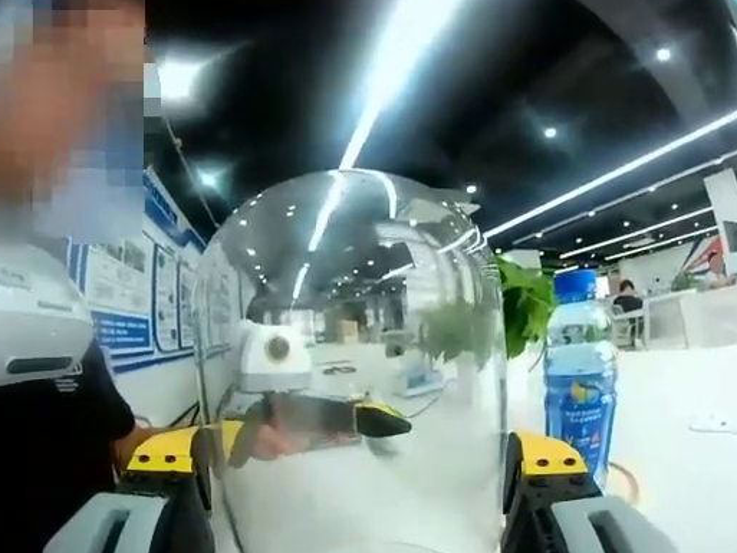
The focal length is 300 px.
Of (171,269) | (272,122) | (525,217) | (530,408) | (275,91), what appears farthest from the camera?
(525,217)

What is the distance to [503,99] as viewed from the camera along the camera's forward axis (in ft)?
7.365

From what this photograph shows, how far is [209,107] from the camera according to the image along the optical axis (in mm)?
2125

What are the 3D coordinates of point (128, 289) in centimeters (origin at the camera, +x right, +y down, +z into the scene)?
(-188.0, 7.8, 185.1)

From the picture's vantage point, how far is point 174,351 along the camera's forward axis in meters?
2.768

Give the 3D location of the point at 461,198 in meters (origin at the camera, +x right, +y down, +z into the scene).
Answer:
(1.254, -1.049, 3.884)

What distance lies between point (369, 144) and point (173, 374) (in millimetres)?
3189

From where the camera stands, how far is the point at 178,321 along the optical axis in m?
3.084

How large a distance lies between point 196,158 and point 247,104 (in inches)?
41.40

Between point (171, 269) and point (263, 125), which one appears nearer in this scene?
point (263, 125)

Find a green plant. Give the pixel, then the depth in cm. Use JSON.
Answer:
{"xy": [522, 309], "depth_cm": 50.5}

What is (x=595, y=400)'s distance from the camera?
0.168 m

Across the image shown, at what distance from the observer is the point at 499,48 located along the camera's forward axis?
1686 millimetres

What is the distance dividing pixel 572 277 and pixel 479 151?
3.330 meters

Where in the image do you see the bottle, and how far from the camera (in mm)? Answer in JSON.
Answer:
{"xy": [579, 366], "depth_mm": 183}

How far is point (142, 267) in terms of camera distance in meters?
2.166

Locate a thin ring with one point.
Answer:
(632, 481)

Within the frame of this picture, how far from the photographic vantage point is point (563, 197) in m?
3.697

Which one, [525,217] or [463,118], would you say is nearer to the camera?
[463,118]

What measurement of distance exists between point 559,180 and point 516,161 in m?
0.795
